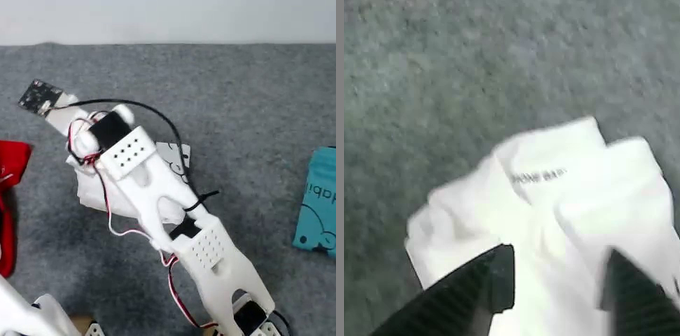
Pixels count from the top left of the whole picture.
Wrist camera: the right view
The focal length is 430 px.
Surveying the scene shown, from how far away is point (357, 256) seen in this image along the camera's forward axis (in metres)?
0.21

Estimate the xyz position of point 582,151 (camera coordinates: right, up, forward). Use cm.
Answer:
(3.5, 0.8, 20.9)

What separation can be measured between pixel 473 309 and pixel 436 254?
9.6 cm

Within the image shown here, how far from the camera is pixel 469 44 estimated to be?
21.6cm

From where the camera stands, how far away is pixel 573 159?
0.679 feet

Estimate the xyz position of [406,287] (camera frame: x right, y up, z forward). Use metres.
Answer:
(-0.052, -0.059, 0.214)

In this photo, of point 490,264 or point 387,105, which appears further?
point 387,105

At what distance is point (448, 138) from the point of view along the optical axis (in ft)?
0.71

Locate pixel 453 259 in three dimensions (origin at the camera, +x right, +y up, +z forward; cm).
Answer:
(-2.6, -4.1, 19.3)

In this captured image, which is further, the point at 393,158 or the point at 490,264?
the point at 393,158

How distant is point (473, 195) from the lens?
0.660ft

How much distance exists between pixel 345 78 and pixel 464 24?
0.06 metres

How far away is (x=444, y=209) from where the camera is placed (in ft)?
0.65

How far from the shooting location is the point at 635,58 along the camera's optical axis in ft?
0.73

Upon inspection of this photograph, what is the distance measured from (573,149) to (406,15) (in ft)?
0.34

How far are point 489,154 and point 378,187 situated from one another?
0.06 metres

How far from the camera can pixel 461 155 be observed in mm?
216

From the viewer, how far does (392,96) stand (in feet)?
0.70

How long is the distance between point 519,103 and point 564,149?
1.31 inches

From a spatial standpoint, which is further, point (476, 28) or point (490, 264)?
point (476, 28)
